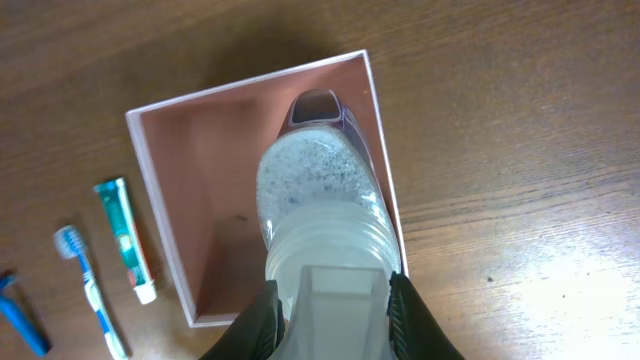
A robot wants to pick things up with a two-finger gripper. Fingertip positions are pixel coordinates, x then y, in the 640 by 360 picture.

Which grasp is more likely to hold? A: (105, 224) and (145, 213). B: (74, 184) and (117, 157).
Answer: A

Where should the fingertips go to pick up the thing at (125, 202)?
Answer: [[109, 241], [158, 237]]

